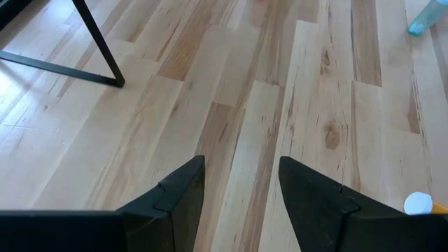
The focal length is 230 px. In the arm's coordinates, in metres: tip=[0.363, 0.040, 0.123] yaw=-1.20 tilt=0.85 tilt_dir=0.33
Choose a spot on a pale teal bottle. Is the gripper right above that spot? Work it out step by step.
Pale teal bottle: at (435, 10)
Going straight down, the gripper lands at: (228, 211)
Error right in the image ~ 0.299 m
Error up in the image ~ 0.273 m
Image right, in the arm's axes = (cos(yaw), sin(yaw)) = (cos(-1.20), sin(-1.20)) = (0.362, -0.932)
Image up, in the arm's axes = (-sin(yaw), cos(yaw)) = (0.932, 0.362)
Move = error right * image right + error up * image up = 0.299 * (0.362, -0.932) + 0.273 * (0.932, 0.362) = (0.363, -0.180) m
Goal = tip + move = (0.363, 0.040) + (0.363, -0.180) = (0.726, -0.140) m
Distance to move = sqrt(0.363**2 + (-0.180)**2) = 0.405 m
Lined up (within 0.02 m)? 0.405 >= 0.02, so no
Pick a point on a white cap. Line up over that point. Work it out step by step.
White cap: at (418, 200)
Going straight down, the gripper lands at: (228, 211)
Error right in the image ~ 0.191 m
Error up in the image ~ 0.009 m
Image right, in the arm's axes = (cos(yaw), sin(yaw)) = (cos(-1.20), sin(-1.20)) = (0.362, -0.932)
Image up, in the arm's axes = (-sin(yaw), cos(yaw)) = (0.932, 0.362)
Move = error right * image right + error up * image up = 0.191 * (0.362, -0.932) + 0.009 * (0.932, 0.362) = (0.078, -0.175) m
Goal = tip + move = (0.363, 0.040) + (0.078, -0.175) = (0.441, -0.135) m
Distance to move = sqrt(0.078**2 + (-0.175)**2) = 0.192 m
Lined up before the move (within 0.02 m)? 0.192 >= 0.02, so no
